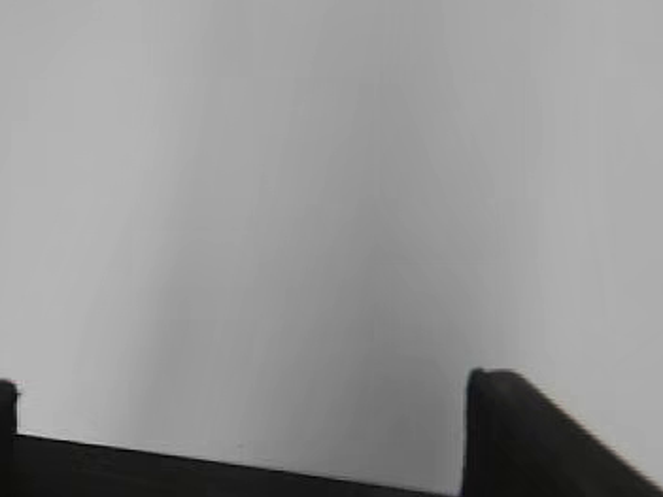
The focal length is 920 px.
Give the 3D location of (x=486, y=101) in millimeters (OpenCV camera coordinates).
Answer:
(56, -54, 345)

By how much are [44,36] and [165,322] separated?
0.113 metres

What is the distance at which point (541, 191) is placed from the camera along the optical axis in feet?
1.117

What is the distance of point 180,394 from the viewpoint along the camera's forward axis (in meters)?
0.310

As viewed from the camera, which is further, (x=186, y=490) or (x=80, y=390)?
(x=186, y=490)

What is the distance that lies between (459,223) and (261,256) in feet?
0.235

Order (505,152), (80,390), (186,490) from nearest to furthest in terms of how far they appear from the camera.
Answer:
(80,390)
(505,152)
(186,490)

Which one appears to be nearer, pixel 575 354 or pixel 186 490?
pixel 575 354

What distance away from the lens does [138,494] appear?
0.996m

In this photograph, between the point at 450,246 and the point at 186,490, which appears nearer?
the point at 450,246

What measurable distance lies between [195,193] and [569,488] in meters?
0.246

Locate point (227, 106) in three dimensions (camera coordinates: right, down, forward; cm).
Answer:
(-3.7, -5.1, 33.1)

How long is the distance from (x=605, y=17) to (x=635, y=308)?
0.109m

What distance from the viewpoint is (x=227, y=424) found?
0.310 meters

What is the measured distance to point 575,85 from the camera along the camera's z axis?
350 millimetres

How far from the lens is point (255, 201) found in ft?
1.069

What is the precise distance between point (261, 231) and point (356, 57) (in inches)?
2.91

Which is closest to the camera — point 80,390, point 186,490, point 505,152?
point 80,390

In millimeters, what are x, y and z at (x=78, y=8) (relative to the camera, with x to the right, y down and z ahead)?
(-92, -87, 332)

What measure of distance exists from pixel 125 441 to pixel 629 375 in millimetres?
175

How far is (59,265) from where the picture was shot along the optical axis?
1.024 ft

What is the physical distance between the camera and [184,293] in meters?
0.316

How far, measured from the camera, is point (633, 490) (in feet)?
0.301
